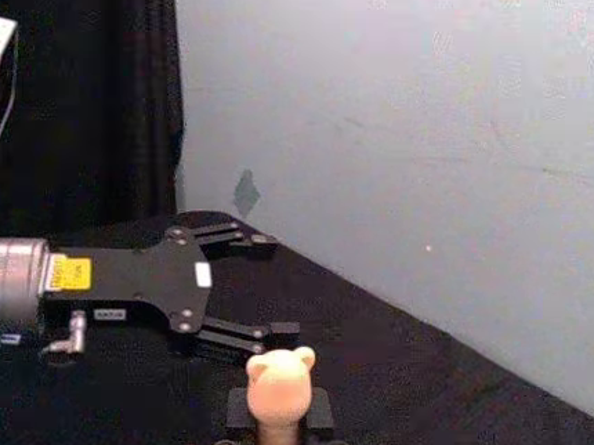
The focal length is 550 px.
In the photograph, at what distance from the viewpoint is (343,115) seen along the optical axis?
24.54 inches

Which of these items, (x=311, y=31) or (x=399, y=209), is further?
(x=311, y=31)

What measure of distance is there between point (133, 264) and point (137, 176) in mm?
624

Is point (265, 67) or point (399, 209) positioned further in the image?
point (265, 67)

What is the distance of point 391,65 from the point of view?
1.823 ft

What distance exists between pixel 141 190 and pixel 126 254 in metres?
0.620

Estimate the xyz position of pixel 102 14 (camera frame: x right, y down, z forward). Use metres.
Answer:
(-0.311, -0.334, 0.850)

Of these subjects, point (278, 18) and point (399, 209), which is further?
point (278, 18)

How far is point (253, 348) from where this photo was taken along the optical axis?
307mm

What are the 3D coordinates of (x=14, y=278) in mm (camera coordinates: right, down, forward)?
(-156, 31, 288)

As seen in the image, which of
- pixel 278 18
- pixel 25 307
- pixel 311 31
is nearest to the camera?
pixel 25 307

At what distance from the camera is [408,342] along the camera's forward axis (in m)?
0.526

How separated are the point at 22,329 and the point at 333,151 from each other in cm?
42.7

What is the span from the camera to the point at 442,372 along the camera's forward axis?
48.2 cm

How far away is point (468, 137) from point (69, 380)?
0.404 metres

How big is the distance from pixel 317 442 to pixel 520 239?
0.387 metres

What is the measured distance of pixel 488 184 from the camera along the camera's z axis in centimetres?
49.2

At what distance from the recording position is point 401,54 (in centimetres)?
54.4

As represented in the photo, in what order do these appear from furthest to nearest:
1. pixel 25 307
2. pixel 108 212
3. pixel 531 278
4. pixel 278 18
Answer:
pixel 108 212
pixel 278 18
pixel 531 278
pixel 25 307

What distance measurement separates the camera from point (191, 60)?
87.5 centimetres

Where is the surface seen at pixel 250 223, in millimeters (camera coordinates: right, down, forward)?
(-71, 1, 816)

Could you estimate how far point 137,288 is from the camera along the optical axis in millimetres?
314

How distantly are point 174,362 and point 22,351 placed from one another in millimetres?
136
